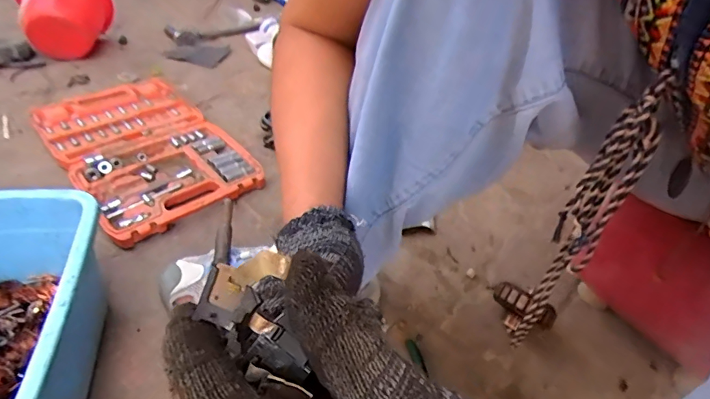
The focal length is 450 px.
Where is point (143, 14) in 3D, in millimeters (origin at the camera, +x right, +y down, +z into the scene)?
(-544, -479, 1149)

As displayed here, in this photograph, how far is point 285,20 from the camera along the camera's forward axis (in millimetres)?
369

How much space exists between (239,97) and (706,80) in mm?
874

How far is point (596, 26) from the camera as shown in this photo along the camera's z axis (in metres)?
0.246

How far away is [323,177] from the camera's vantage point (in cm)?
31.2

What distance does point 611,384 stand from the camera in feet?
1.791

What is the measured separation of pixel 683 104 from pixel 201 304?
0.827 ft

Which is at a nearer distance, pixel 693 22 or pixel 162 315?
pixel 693 22

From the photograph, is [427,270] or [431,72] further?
[427,270]

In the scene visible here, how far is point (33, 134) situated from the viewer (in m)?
0.759

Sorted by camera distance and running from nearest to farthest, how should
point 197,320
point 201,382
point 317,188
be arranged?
point 201,382
point 197,320
point 317,188

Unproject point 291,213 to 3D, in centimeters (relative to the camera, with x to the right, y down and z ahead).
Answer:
(-4.3, 1.0, 30.2)

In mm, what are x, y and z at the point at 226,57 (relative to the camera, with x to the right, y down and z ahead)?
(-308, -342, 1069)

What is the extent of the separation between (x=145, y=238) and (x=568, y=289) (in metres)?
0.617

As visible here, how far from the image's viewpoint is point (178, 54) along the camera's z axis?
3.419 feet

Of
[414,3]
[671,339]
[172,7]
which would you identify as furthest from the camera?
[172,7]

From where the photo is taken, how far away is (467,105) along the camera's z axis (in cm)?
27.6

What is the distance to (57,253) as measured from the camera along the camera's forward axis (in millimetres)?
495

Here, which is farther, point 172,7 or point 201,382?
point 172,7

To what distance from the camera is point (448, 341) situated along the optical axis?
0.564 m

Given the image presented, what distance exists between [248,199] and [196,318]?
57.2 centimetres

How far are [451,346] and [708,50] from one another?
18.00 inches

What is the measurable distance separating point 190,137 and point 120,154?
4.47 inches
